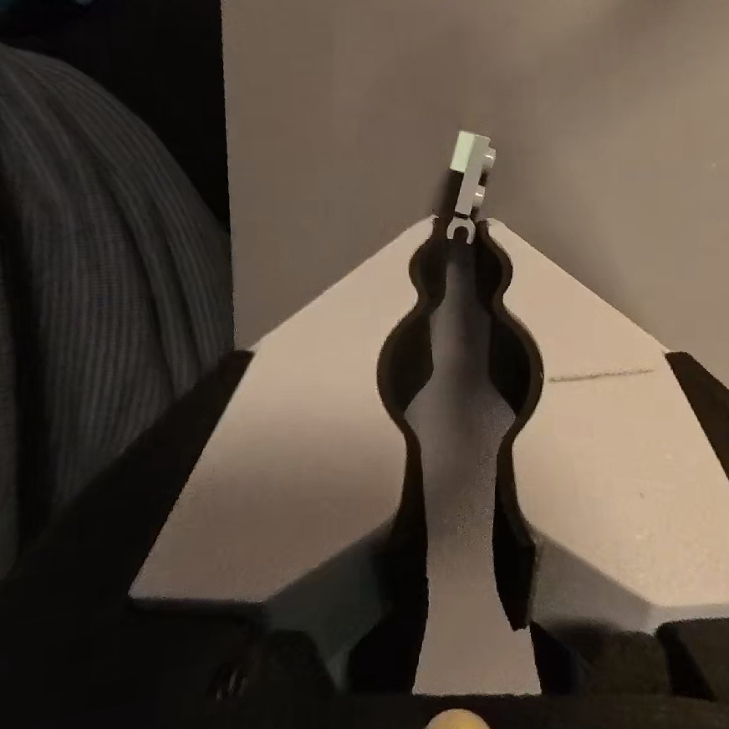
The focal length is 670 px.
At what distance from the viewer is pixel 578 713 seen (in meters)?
0.05

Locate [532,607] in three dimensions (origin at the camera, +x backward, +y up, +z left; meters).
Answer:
(-0.076, -0.026, -0.019)

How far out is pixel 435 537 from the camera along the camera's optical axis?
0.18 meters

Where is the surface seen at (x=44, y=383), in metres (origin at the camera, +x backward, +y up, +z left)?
(-0.259, -0.004, 0.109)

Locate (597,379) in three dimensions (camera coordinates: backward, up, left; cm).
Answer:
(-8.8, -0.2, -3.2)

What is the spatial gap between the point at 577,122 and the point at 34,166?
0.683 feet

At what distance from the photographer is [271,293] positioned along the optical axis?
190mm

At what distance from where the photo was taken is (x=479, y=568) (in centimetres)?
17.2

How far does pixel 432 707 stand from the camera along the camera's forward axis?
56 mm

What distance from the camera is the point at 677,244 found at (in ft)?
0.42

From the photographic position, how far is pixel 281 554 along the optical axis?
0.242 feet

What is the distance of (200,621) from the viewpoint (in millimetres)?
69

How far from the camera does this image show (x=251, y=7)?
0.568 feet
